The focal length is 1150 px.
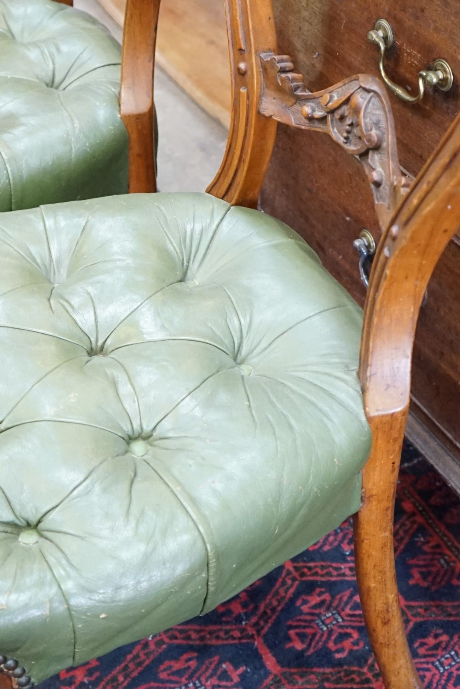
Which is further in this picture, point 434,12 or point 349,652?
point 349,652

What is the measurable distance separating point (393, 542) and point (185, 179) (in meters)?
1.01

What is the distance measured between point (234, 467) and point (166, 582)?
11 centimetres

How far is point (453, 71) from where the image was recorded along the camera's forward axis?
114 cm

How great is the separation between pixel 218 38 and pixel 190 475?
1.57 meters

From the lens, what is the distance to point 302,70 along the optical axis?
55.8 inches

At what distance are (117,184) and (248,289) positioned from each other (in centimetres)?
39

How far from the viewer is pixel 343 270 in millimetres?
1508

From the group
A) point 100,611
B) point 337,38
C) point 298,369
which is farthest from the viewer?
point 337,38

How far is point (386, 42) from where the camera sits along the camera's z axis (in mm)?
1201

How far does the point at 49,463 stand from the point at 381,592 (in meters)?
0.41

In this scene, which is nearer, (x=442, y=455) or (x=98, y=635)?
(x=98, y=635)

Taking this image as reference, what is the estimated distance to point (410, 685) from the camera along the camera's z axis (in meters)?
1.28

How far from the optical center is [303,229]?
1575mm

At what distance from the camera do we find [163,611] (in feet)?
3.11

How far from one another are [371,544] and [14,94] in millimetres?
706

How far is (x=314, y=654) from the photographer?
1407 mm

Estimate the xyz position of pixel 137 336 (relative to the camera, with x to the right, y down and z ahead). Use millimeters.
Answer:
(-89, -8, 1100)

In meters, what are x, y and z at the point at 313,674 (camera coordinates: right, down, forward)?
(0.10, 0.39, 1.39)

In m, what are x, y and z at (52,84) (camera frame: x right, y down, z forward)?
(-0.23, -0.34, 1.48)

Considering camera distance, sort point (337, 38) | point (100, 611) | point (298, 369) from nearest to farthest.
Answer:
point (100, 611) < point (298, 369) < point (337, 38)

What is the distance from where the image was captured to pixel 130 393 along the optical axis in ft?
3.41

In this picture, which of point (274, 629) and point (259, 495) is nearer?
point (259, 495)
